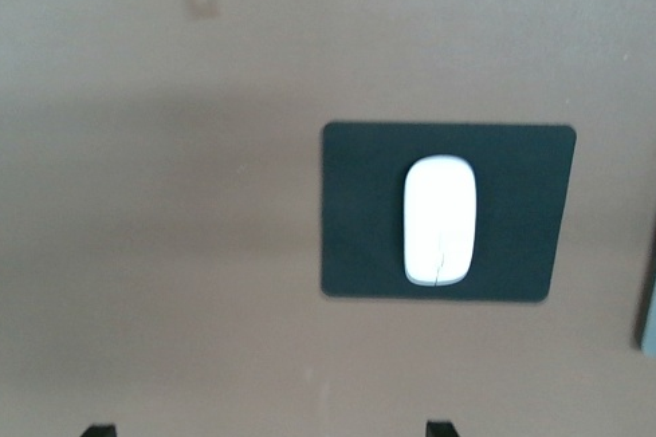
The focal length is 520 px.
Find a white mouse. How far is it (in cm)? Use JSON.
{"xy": [442, 181], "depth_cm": 42.9}
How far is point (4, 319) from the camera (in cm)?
51.6
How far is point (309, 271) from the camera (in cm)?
47.6
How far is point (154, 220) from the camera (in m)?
0.47
